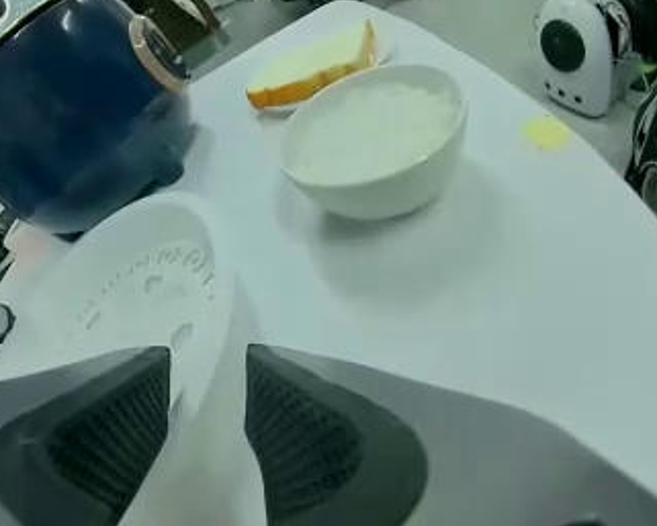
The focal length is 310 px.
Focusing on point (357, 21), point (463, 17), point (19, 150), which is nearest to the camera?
point (19, 150)

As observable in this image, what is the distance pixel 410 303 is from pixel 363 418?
0.08m

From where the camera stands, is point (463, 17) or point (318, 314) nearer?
point (318, 314)

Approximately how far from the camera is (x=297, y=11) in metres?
2.56

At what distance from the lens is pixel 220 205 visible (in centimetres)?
23.5

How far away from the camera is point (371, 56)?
242mm

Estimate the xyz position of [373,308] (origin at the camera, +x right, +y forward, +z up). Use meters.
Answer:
(0.021, 0.153, -0.021)

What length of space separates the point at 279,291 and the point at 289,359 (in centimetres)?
7.6

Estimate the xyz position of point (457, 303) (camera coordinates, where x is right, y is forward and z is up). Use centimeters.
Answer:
(5.5, 14.1, -1.8)

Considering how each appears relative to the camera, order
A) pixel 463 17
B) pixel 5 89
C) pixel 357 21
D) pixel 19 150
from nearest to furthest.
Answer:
1. pixel 5 89
2. pixel 19 150
3. pixel 357 21
4. pixel 463 17

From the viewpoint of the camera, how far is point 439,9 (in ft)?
5.96

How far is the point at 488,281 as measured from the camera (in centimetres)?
14.2

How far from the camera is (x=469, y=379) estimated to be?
0.403 ft

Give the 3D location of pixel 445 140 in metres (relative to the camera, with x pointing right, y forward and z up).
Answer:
(0.051, 0.128, 0.048)

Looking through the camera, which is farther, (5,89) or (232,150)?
(232,150)

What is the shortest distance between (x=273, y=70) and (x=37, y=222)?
11.96 inches

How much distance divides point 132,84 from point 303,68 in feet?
0.53

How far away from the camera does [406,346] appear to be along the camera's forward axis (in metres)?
0.14

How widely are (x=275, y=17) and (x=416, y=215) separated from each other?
373.6cm

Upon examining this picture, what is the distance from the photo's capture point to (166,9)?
3265 mm

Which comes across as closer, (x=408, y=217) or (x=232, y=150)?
(x=408, y=217)

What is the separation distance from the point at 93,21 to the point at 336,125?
0.779 feet

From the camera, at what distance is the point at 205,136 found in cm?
32.6
